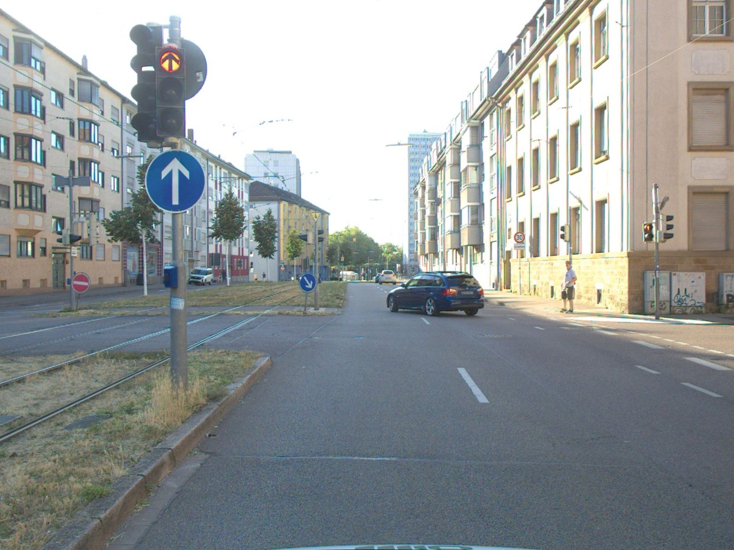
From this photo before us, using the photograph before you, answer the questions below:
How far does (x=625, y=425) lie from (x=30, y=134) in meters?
45.4

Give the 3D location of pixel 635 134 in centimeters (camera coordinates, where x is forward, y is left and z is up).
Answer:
(2511, -913, 458)

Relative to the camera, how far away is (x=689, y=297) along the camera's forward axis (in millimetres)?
24617

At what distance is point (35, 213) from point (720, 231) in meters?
38.4

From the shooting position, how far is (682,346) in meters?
14.6

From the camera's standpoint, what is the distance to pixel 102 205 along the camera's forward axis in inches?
2334

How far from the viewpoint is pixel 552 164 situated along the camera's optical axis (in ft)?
115

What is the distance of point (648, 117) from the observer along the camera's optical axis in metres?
25.0

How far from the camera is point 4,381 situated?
32.3ft

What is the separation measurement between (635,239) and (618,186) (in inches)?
81.5

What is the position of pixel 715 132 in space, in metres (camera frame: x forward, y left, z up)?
(25.29, -11.98, 4.68)

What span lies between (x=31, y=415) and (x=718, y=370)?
31.7 feet

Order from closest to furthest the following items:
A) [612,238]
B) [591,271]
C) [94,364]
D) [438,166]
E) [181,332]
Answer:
[94,364] < [181,332] < [612,238] < [591,271] < [438,166]

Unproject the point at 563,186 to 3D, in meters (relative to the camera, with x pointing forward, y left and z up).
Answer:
(32.68, -8.71, 3.73)

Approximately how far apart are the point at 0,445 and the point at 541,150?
3312 centimetres

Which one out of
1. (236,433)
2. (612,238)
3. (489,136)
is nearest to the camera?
(236,433)

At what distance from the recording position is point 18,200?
4498 cm

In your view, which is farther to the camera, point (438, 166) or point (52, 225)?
point (438, 166)

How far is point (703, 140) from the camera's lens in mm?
25279

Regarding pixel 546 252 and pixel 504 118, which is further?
pixel 504 118

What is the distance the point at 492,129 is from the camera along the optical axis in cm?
4886

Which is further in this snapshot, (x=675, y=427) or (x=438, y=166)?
(x=438, y=166)

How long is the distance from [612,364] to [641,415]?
4372 mm
